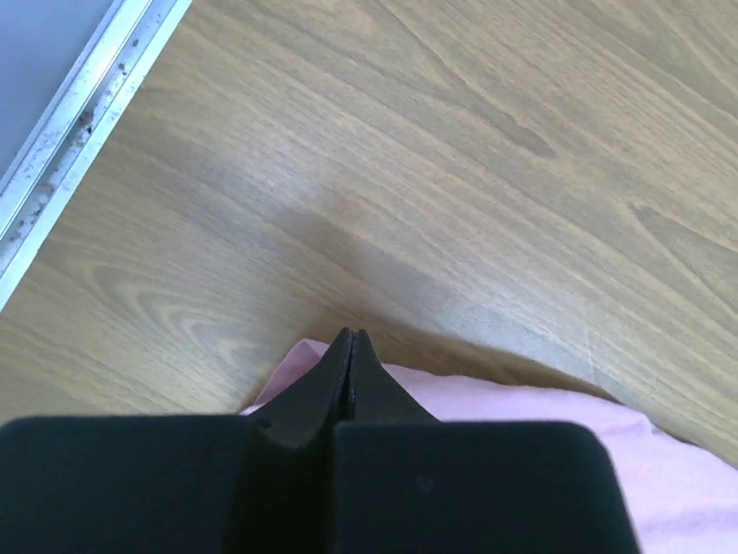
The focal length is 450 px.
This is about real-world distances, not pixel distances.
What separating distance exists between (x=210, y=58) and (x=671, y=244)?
0.811ft

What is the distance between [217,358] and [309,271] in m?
0.061

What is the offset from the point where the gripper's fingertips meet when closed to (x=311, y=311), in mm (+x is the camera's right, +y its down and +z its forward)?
(-23, -5, 71)

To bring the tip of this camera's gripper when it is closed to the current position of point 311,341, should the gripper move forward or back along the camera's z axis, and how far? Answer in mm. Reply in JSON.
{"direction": "forward", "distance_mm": 72}

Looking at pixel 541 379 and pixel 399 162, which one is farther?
pixel 541 379

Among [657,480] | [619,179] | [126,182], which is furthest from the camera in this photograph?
[657,480]

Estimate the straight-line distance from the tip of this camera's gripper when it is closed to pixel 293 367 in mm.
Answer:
83

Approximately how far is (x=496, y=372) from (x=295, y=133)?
15.5 centimetres

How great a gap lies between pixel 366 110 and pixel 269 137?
47 millimetres

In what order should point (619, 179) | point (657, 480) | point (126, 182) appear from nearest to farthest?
point (126, 182) → point (619, 179) → point (657, 480)

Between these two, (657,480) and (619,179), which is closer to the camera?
(619,179)

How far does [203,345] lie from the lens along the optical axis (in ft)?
0.709

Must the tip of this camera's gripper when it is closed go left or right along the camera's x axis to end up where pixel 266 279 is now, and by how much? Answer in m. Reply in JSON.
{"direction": "left", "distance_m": 0.044}

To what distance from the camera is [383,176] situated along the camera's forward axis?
215 mm

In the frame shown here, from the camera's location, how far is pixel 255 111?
205mm

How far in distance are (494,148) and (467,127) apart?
0.054 ft

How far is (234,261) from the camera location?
0.697 feet

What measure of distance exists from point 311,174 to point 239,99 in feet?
0.152

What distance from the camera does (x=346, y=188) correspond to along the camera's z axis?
21.4 cm

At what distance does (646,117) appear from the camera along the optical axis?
0.226 m

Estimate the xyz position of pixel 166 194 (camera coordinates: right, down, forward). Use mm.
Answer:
(-94, -40, 205)

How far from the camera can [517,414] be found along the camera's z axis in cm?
23.1

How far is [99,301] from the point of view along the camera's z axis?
0.208 m

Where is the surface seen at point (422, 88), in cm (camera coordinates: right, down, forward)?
(2.4, -9.1, 21.2)

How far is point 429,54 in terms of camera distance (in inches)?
8.28

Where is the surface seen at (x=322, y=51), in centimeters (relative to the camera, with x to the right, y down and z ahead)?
(-2.3, -10.5, 20.5)
